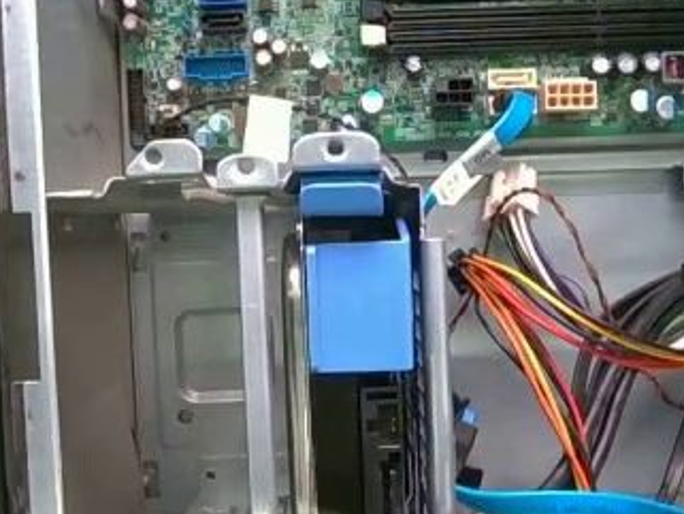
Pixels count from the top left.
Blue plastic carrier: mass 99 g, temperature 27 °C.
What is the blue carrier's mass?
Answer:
The blue carrier's mass is 99 g.
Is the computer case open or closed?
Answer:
The computer case is open, with its insides exposed.
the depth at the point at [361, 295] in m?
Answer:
~0.174 metres
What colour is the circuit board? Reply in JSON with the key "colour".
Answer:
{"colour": "green"}
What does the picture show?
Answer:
It shows the inside of an open computer case, with a green circuit board at the top, a metal drive bay holding a blue plastic part, and bundles of coloured cables on the right.
